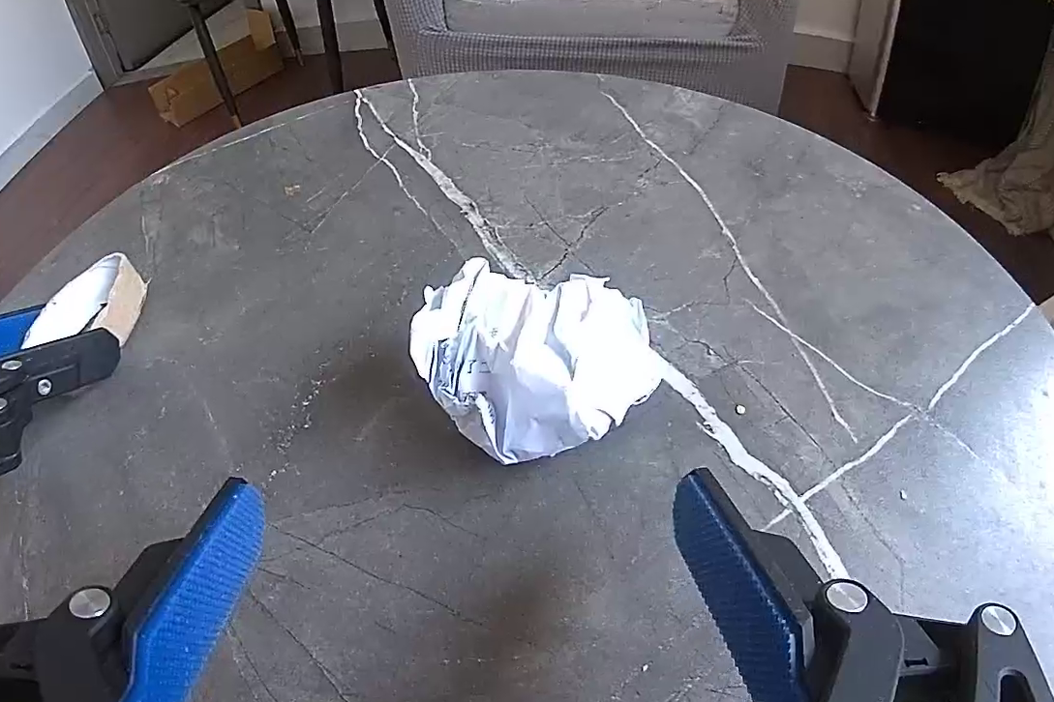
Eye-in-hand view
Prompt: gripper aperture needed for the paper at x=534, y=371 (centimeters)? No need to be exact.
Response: 5 centimeters.

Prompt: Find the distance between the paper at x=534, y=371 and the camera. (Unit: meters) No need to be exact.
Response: 0.13 meters.

